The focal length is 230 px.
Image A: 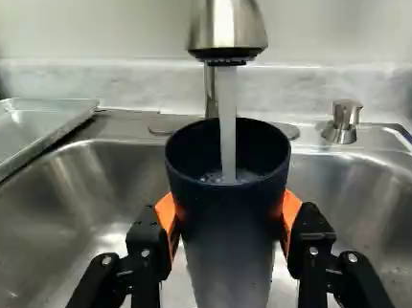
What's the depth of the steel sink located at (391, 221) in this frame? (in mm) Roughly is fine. 299
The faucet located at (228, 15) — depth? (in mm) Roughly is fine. 127
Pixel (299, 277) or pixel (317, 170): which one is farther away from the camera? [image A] pixel (317, 170)
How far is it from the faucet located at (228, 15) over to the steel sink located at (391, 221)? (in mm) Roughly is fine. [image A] 349
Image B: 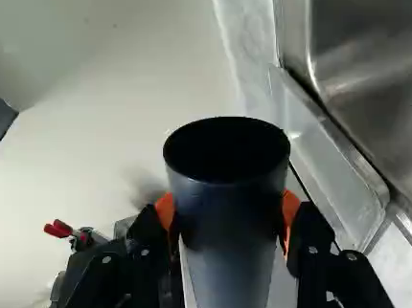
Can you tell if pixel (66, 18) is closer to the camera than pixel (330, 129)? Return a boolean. False
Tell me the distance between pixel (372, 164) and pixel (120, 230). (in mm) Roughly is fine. 611
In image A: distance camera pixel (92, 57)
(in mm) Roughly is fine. 490
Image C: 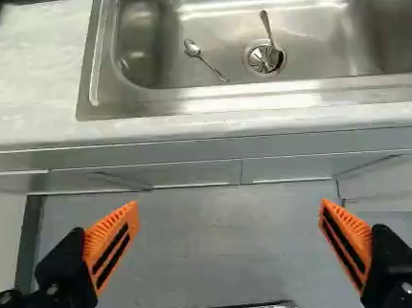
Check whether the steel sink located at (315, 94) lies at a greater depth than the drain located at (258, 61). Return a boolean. False
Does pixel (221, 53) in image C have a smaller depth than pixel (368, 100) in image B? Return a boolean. False
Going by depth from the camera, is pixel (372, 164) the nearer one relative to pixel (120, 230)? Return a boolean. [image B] True
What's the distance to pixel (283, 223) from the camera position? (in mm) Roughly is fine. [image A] 146
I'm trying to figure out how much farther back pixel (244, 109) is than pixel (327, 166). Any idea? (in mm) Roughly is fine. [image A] 115
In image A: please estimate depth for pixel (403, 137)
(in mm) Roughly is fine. 340
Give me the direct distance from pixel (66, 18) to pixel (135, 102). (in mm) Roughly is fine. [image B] 176
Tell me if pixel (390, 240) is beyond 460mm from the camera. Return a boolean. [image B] False
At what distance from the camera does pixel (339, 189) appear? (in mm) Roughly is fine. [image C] 1046
